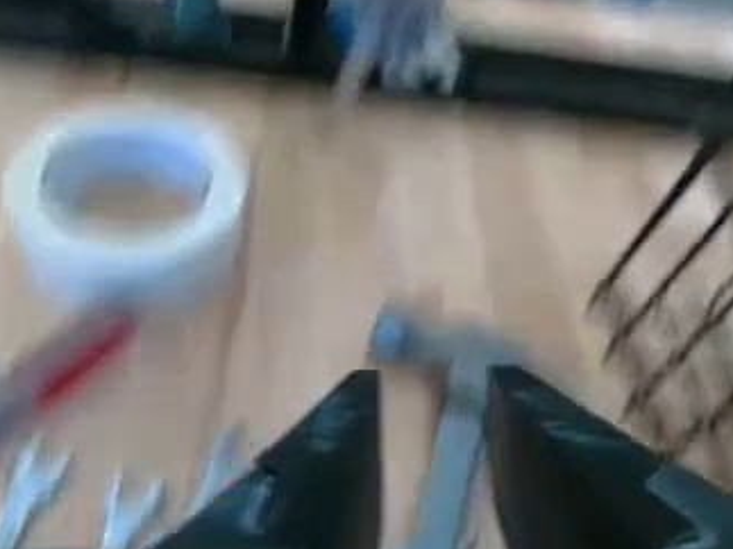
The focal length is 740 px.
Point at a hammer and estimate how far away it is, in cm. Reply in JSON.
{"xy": [461, 348], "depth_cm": 34.7}
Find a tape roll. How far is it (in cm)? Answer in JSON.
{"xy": [110, 148], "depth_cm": 39.0}
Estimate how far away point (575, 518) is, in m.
0.072
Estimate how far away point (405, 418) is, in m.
0.343
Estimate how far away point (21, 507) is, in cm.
28.4
